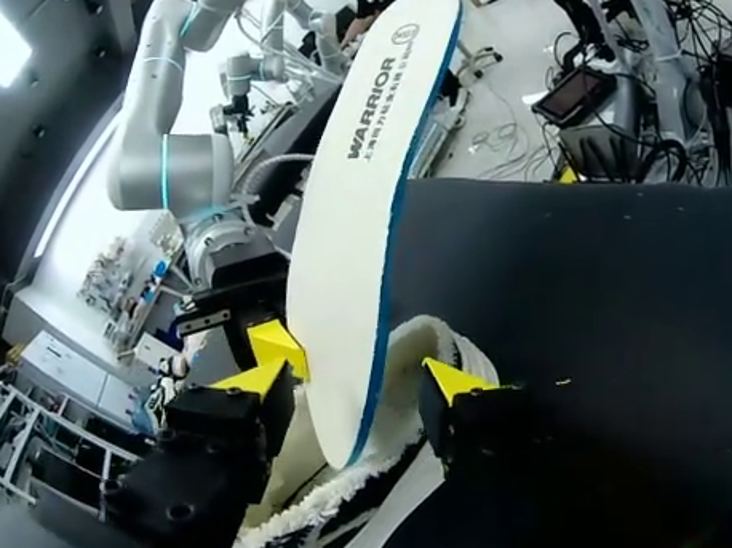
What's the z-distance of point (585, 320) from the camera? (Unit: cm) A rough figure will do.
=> Roughly 16 cm.
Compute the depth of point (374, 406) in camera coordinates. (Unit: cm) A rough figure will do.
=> The camera is 12 cm from point (374, 406).
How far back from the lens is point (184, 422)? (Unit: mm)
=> 70 mm or so.
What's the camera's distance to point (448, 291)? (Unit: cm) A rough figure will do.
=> Close to 25 cm.
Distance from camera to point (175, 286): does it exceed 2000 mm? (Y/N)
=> Y.
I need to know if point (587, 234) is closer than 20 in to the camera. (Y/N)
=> Y.
